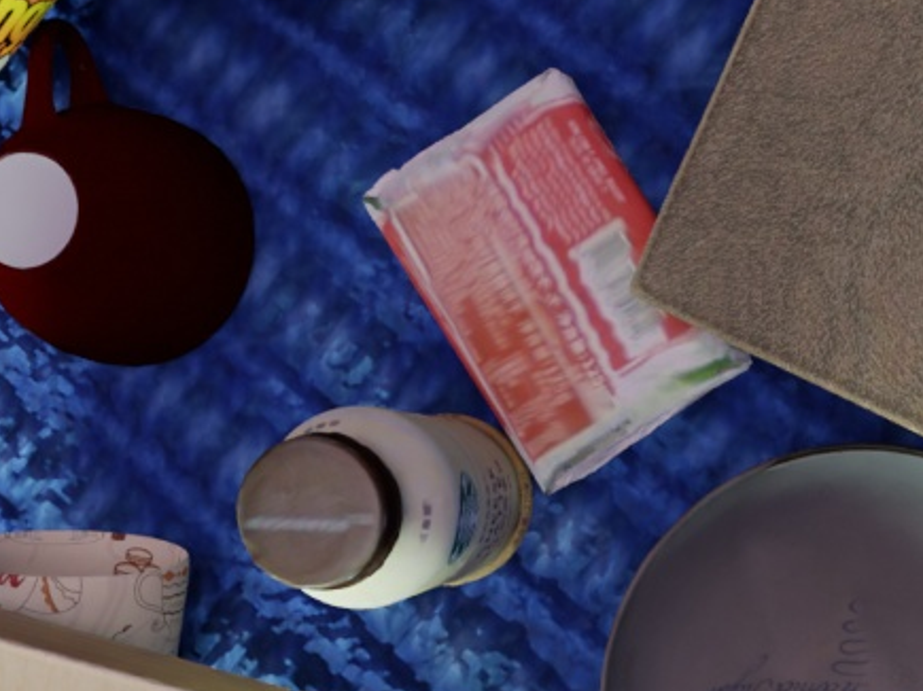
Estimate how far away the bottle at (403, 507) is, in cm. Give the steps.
Endpoints: (237, 507), (532, 507)
Real span ≈ 8.6 cm
Span in the image = 532 - 237 = 295 px
Focal length ≈ 1950 px
Distance = focal length × real span / span in the image = 1950 × 8.6 / 295 = 56.8 cm
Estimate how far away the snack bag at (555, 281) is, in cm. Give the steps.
Endpoints: (461, 128), (652, 431)
Real span ≈ 11.3 cm
Span in the image = √((652 - 461)² + (431 - 128)²) = 358 px
Distance = focal length × real span / span in the image = 1950 × 11.3 / 358 = 61.6 cm
